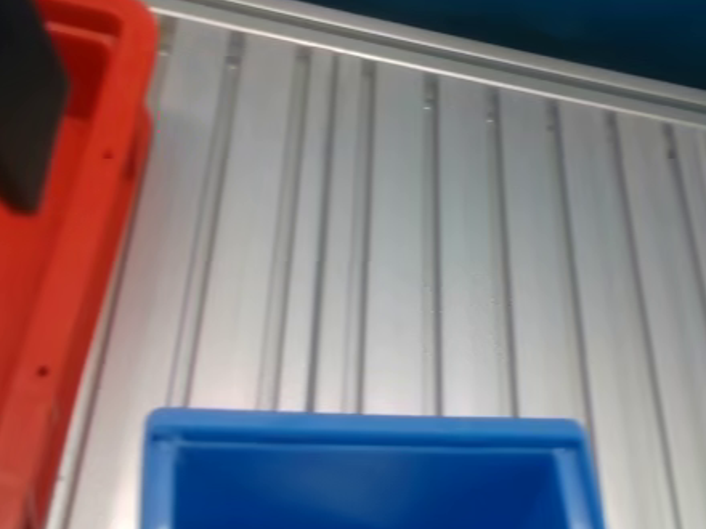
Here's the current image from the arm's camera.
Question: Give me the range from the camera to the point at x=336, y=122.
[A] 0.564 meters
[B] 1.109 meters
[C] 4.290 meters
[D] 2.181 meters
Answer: A

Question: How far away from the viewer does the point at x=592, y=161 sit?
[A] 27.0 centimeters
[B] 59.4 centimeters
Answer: B

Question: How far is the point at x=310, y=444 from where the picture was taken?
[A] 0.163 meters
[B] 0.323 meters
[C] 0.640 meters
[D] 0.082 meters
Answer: B

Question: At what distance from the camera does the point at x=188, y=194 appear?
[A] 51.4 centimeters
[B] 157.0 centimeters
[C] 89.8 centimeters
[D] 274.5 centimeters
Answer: A

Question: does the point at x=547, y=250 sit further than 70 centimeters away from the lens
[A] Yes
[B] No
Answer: B

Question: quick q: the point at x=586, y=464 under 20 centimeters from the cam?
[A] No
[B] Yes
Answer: A

